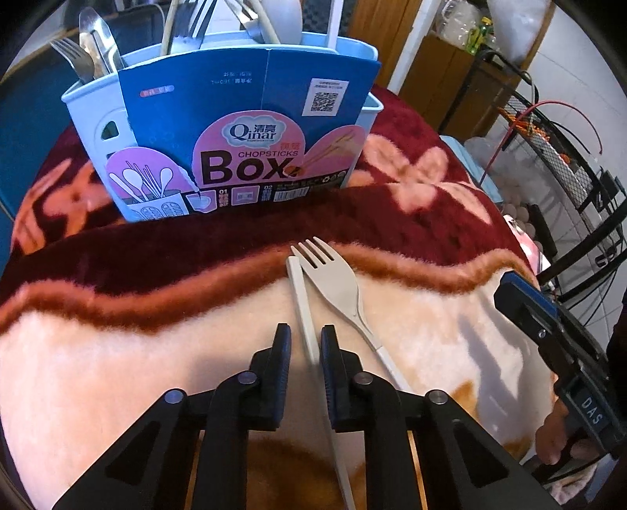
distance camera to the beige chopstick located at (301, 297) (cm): 12.9
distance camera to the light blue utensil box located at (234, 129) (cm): 9.9
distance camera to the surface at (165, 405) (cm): 5.9
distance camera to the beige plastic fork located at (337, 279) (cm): 13.8
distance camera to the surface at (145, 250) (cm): 12.9
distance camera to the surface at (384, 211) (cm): 17.9
